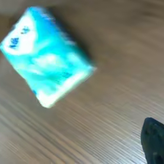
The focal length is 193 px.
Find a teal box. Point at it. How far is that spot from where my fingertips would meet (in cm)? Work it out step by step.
Where the fingertips would meet: pixel (53, 127), depth ≈ 9.5 cm
Teal box: pixel (47, 64), depth ≈ 16.9 cm
Forward = object depth − fingertip depth = 16.9 − 9.5 = 7.4 cm
Right of the fingertips ≈ -0.6 cm
Down from the fingertips ≈ -2.8 cm
Straight-line distance = √(forward² + right² + down²) = √(7.4² + (-0.6)² + (-2.8)²) = 7.9 cm
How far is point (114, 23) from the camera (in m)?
0.165
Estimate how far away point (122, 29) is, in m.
0.163
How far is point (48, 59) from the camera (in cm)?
16.8
